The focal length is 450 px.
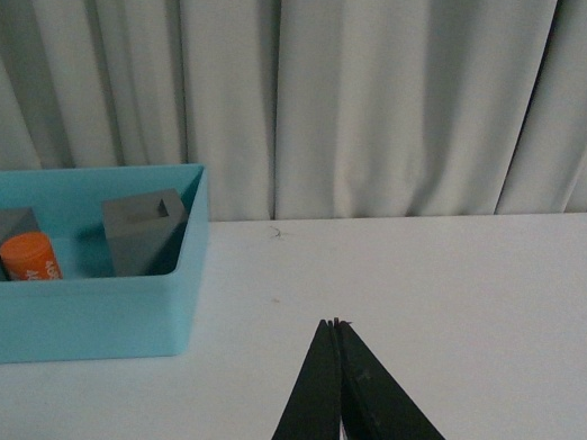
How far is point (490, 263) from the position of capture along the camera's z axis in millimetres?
565

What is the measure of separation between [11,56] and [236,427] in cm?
50.0

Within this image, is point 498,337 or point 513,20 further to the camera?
point 513,20

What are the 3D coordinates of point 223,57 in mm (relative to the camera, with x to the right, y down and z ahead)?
(-82, -189, 522)

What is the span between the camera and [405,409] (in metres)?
0.07

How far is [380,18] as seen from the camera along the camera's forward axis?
51.3cm

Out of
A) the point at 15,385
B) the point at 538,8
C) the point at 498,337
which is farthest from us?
the point at 538,8

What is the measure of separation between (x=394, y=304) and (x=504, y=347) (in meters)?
0.12

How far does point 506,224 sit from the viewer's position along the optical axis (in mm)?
647

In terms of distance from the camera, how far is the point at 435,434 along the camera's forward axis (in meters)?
0.07

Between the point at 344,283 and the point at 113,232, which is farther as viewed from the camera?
the point at 344,283

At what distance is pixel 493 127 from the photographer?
0.58 metres

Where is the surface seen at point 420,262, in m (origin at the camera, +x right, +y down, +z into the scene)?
(0.159, 0.054, 0.567)

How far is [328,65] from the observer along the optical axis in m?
0.52

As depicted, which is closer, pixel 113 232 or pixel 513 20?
pixel 113 232

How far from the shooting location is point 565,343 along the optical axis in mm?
449

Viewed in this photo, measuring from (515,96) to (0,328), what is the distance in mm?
611

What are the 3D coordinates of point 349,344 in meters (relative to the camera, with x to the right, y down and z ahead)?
(0.011, 0.024, 0.088)

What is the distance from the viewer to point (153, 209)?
0.51 meters

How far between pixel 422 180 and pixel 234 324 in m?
0.34

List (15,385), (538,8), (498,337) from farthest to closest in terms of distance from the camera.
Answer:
(538,8) > (498,337) > (15,385)

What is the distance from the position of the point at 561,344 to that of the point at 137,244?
0.45 m

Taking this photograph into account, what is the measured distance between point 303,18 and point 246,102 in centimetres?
12.1
